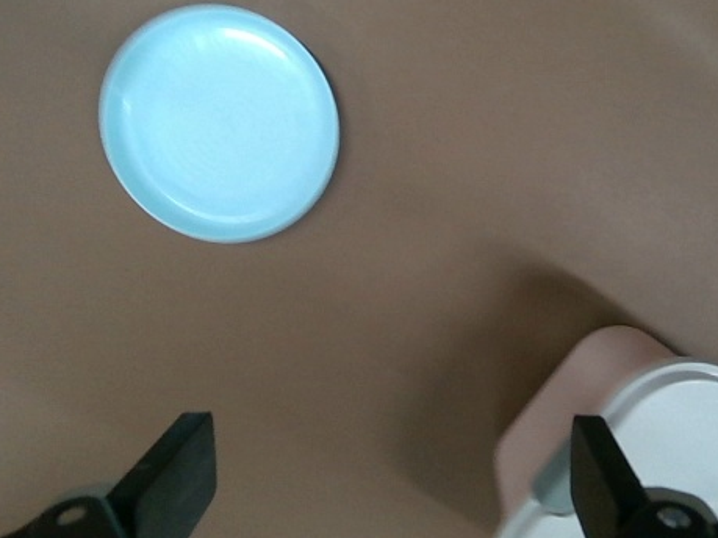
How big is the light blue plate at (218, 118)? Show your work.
Physical size ≈ 19.0 cm
Opposite edges: (132, 36), (307, 211)
Size in pixels = √((307 − 132)² + (211 − 36)²) = 247 px
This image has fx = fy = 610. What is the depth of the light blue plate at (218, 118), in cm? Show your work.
Depth = focal length × physical size ÷ size in pixels = 610 × 19.0 ÷ 247 = 46.9 cm
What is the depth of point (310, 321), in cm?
54.0
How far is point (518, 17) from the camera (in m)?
0.500
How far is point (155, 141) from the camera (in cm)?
49.3
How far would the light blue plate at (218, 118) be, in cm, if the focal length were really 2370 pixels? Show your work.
Depth = focal length × physical size ÷ size in pixels = 2370 × 19.0 ÷ 247 = 182.3 cm
